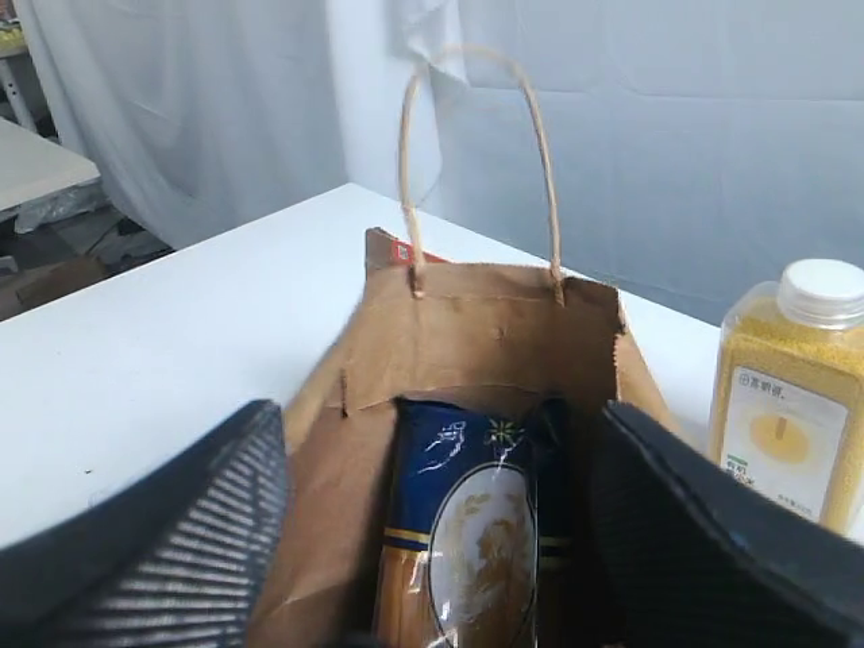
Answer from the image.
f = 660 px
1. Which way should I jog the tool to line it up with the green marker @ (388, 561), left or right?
I don't see any green marker in this image.
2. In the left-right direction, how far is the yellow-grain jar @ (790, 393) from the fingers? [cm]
For the yellow-grain jar @ (790, 393): 19.6 centimeters to the right.
